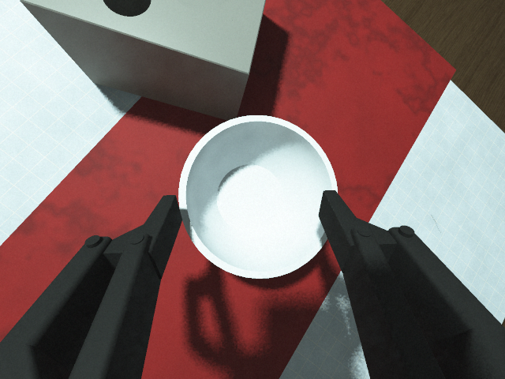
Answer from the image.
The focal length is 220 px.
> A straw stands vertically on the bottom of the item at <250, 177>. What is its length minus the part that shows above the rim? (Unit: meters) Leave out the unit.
0.04
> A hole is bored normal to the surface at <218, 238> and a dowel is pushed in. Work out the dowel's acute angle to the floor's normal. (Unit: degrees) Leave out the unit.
61
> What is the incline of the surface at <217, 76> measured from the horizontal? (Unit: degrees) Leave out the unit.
90
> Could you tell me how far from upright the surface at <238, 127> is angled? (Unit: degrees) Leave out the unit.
8
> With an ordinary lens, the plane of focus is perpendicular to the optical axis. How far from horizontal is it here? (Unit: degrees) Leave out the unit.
13
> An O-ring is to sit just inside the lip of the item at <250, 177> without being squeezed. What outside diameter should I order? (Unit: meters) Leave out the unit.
0.09
